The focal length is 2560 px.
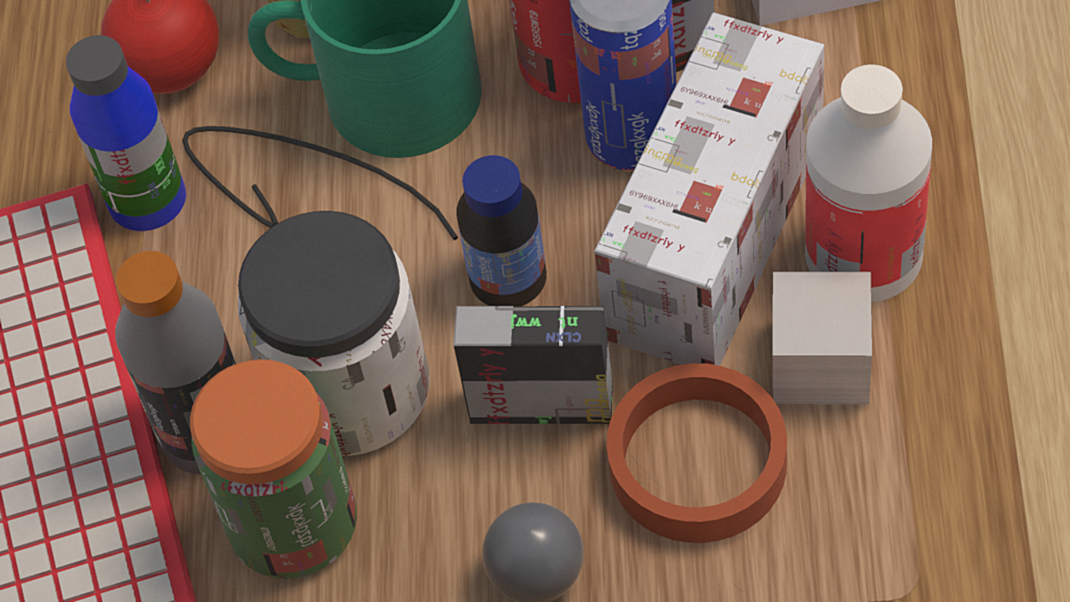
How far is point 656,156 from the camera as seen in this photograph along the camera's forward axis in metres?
1.323

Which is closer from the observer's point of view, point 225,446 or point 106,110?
point 225,446

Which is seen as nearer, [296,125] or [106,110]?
[106,110]

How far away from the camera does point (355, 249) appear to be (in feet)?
4.191

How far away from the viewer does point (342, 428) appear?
51.77 inches

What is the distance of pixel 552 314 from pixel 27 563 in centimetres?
29.9

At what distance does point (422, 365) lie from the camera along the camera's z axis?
4.379ft

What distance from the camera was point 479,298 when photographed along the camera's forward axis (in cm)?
139.0

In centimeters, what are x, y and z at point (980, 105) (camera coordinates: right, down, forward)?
(39.8, -17.5, 228.6)

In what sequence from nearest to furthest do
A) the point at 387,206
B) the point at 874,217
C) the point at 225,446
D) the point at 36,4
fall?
the point at 225,446
the point at 874,217
the point at 387,206
the point at 36,4

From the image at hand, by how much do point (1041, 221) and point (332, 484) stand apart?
1.108 m

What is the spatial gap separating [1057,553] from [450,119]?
0.830m

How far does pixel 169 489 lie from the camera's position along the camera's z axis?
1345mm

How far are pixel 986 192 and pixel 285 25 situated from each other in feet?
3.036

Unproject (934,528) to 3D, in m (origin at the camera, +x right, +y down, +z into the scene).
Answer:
(0.203, 0.115, 1.297)

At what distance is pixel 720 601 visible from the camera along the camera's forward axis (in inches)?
50.57

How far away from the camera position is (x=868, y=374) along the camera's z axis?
4.302 feet
